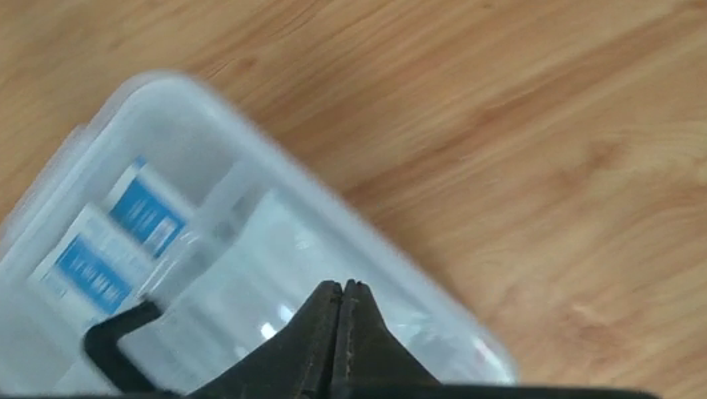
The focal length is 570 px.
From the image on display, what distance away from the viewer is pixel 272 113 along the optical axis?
37.9 centimetres

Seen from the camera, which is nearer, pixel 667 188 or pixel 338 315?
pixel 338 315

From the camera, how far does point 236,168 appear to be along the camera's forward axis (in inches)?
9.98

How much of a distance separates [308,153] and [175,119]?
0.123 meters

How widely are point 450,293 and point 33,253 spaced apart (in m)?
0.227

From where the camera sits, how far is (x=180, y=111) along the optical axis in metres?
0.258

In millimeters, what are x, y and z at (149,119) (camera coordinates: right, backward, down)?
(-92, -261, -36)

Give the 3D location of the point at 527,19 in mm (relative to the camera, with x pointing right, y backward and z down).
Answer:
(108, -356, -111)

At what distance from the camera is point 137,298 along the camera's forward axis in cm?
25.9

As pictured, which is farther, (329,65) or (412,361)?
(329,65)

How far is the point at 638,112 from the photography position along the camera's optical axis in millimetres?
340

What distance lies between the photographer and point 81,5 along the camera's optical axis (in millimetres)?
410

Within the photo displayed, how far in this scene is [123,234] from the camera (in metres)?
0.264

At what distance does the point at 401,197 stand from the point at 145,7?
222 millimetres

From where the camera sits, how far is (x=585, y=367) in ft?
1.087

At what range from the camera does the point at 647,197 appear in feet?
1.098

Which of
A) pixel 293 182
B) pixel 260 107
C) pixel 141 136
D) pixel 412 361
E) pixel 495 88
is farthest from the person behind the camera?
pixel 260 107

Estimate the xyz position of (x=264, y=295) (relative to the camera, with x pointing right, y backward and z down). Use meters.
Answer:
(-0.039, -0.248, 0.042)

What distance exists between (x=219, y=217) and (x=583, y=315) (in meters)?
0.220

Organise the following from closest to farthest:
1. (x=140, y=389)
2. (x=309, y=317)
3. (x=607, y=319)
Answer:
(x=309, y=317) < (x=140, y=389) < (x=607, y=319)

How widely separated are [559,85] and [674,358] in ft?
0.573

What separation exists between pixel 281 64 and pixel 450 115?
0.116m

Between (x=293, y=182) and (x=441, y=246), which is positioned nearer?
(x=293, y=182)
